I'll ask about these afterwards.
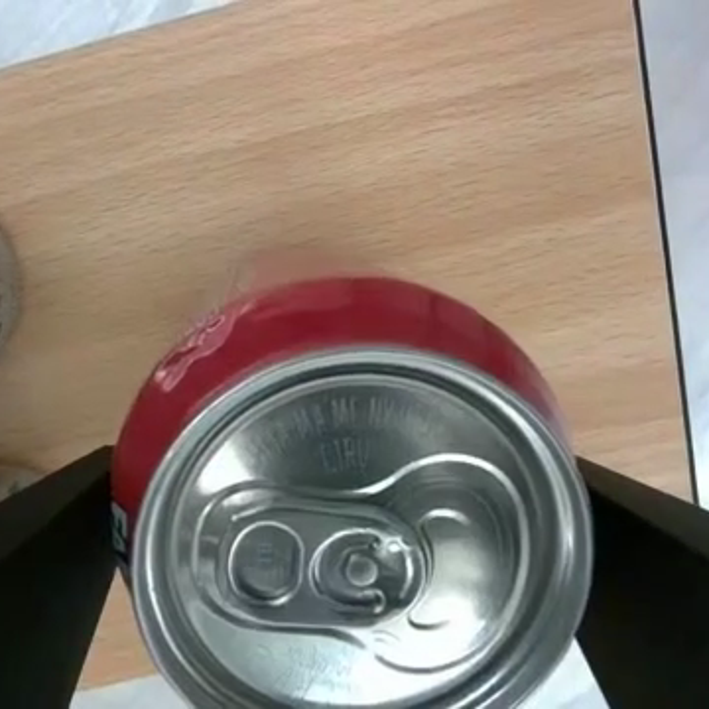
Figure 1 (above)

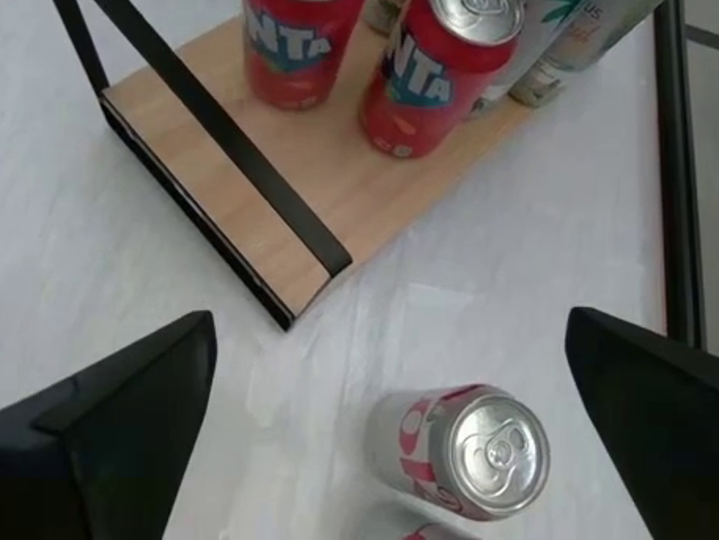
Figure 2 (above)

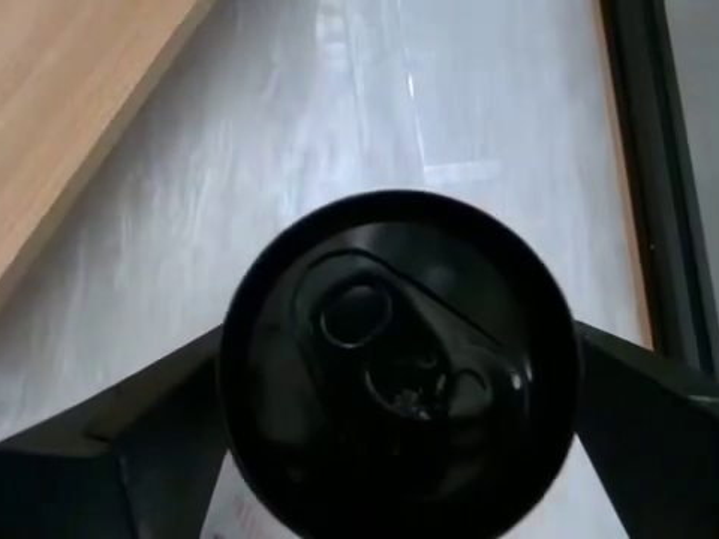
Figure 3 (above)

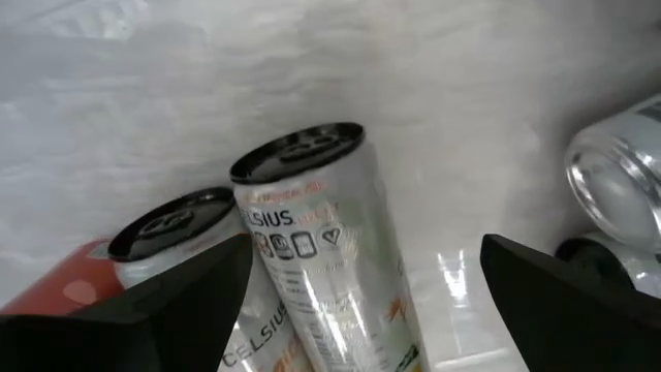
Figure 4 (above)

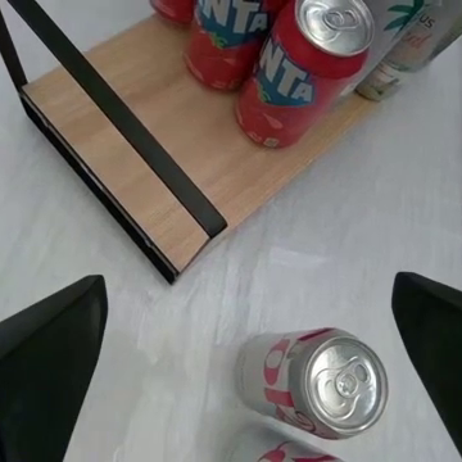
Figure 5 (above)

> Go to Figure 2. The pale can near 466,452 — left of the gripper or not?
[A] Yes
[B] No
B
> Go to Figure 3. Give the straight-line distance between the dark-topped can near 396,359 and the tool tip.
20 mm
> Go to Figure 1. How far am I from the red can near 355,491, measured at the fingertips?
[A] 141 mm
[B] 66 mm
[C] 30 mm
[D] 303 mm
C
